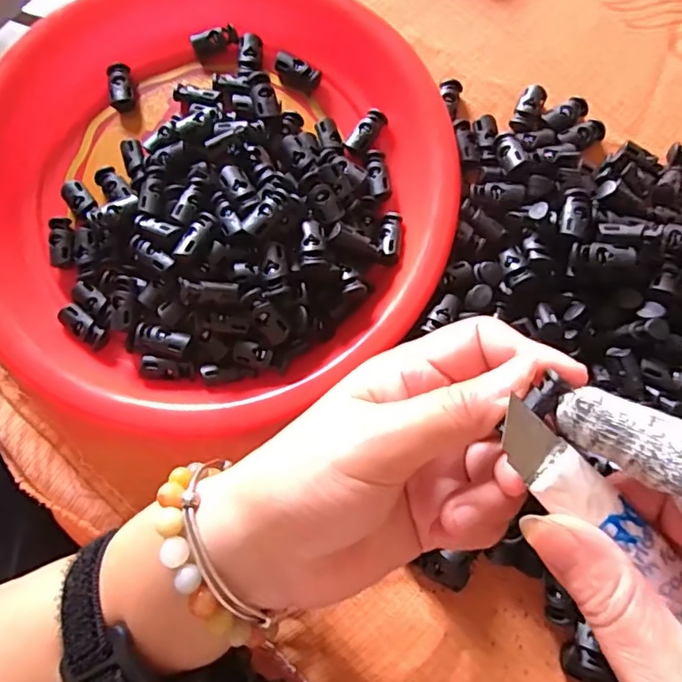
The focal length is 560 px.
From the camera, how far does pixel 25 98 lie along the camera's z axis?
0.295 m

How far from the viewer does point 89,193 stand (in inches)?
11.63

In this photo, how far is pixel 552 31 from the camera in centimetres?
32.9

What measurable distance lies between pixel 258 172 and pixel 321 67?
0.087 meters

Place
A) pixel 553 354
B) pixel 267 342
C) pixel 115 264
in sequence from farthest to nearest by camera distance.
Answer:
pixel 115 264 > pixel 267 342 > pixel 553 354

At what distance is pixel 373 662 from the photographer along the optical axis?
26.2cm

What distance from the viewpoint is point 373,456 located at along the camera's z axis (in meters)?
0.176

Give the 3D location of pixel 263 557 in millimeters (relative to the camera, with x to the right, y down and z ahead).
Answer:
(-27, 72, 192)

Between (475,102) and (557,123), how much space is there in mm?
47

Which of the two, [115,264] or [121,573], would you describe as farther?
[115,264]

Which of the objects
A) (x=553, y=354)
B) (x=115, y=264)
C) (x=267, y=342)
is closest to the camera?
(x=553, y=354)

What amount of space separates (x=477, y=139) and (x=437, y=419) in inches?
7.59

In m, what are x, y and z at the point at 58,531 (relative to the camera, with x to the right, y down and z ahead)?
(-0.133, 0.089, 0.264)

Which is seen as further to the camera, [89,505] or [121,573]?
[89,505]

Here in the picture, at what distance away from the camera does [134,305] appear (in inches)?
10.69

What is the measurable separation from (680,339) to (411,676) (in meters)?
0.194

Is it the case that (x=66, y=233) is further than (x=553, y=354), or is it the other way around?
(x=66, y=233)

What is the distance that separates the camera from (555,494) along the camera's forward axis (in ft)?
0.573

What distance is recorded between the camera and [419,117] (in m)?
0.297

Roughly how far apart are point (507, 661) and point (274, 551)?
0.477ft

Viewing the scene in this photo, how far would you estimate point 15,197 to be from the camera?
0.294 m

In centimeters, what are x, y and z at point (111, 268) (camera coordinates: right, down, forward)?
(-12.1, -3.8, 28.7)

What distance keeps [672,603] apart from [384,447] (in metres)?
0.099
